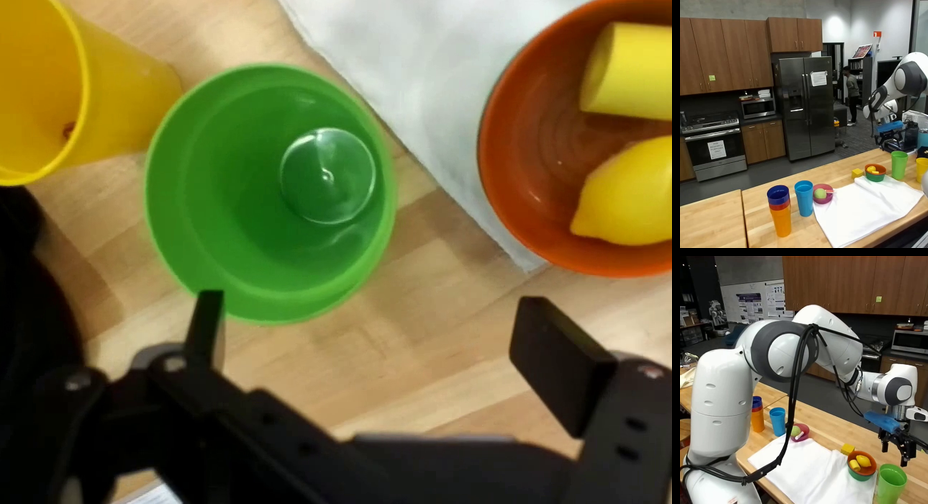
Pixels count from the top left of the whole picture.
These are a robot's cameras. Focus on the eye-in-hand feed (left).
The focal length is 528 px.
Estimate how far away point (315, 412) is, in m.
0.354
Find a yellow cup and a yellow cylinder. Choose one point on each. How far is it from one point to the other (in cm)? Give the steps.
Yellow cup: at (131, 100), depth ≈ 25.6 cm
Yellow cylinder: at (650, 70), depth ≈ 21.1 cm
Offset across the image ≈ 21.9 cm
Depth offset = 25.6 - 21.1 = 4.5 cm
Distance = √(offset across the image² + depth offset²) = √(21.9² + 4.5²) = 22.4 cm
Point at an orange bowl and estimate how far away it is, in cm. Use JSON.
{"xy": [534, 178], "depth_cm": 26.6}
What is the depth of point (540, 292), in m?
0.302
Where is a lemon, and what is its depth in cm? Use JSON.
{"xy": [653, 193], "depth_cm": 21.7}
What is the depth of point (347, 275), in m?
0.189
